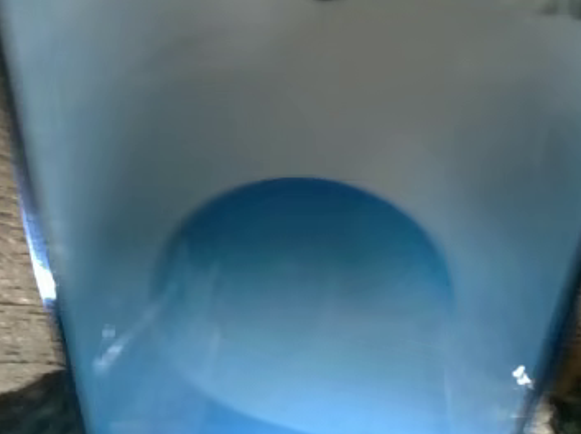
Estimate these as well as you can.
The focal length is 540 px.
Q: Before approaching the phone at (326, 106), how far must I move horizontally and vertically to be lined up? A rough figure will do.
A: You'd go 0 in to the left and 2 in up.
